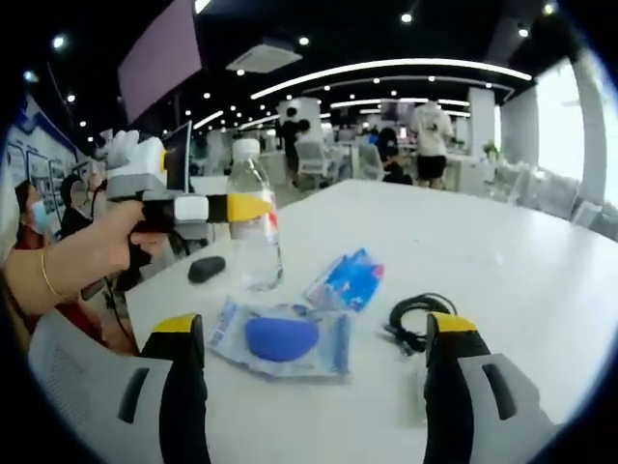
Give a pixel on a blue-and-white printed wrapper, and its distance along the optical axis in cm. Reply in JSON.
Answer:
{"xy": [348, 280], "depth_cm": 33.3}

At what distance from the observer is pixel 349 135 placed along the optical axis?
10.671 feet

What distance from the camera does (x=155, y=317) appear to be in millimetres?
286

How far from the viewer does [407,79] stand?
3.853 meters

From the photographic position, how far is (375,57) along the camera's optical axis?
9.016 ft

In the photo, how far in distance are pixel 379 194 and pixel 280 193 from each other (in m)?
3.262

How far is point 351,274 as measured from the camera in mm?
343

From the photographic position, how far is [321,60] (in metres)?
3.081

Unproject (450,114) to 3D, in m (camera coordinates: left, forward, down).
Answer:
(-3.384, 3.640, -2.800)

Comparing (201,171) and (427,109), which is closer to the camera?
(427,109)

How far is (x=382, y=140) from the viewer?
2230 millimetres

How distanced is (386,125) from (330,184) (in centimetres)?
132.5

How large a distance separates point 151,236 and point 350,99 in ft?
18.761

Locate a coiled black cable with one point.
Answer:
(415, 317)

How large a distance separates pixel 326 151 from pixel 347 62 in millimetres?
2203

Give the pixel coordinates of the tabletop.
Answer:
[503, 252]

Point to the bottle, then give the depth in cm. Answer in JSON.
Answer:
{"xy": [255, 227], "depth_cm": 20.3}

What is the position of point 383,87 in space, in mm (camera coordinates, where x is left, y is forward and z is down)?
(-1852, 4227, -3685)

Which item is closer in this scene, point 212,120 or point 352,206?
point 352,206

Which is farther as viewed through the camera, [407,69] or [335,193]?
[407,69]

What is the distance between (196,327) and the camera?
0.085 m
